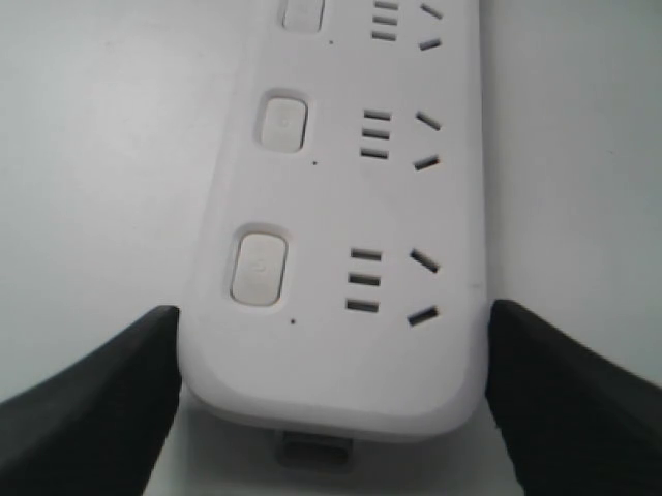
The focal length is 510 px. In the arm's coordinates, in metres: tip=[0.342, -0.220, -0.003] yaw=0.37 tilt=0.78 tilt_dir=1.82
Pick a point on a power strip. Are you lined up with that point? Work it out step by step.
Power strip: at (334, 314)
Where the gripper would land if lowered vertically: (336, 360)
Gap right in the image ~ -0.001 m
Gap up in the image ~ 0.008 m
Image right, in the arm's axes = (cos(yaw), sin(yaw)) = (cos(0.37), sin(0.37)) = (0.932, 0.362)
Image up, in the arm's axes = (-sin(yaw), cos(yaw)) = (-0.362, 0.932)
Move = gap right * image right + gap up * image up = -0.001 * (0.932, 0.362) + 0.008 * (-0.362, 0.932) = (-0.004, 0.007) m
Goal = tip + move = (0.342, -0.220) + (-0.004, 0.007) = (0.338, -0.213) m
Distance to move = sqrt((-0.004)**2 + 0.007**2) = 0.008 m
Lined up (within 0.02 m)? 0.008 < 0.02, so yes
